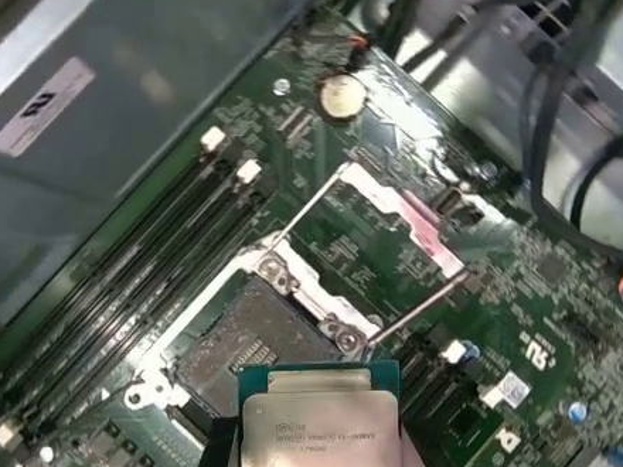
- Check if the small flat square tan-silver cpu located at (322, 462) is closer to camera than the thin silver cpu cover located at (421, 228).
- Yep
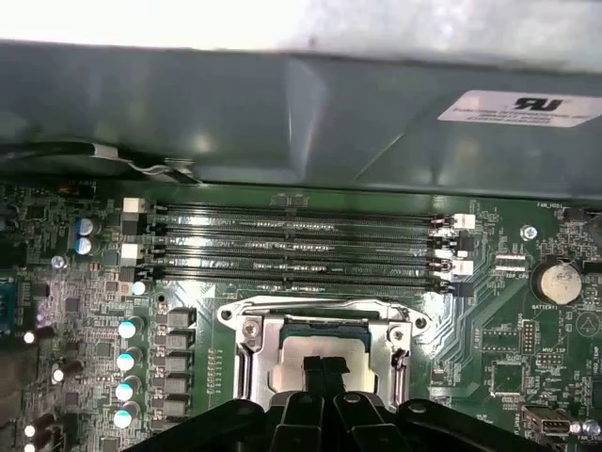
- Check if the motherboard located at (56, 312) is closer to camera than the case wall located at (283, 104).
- Nope
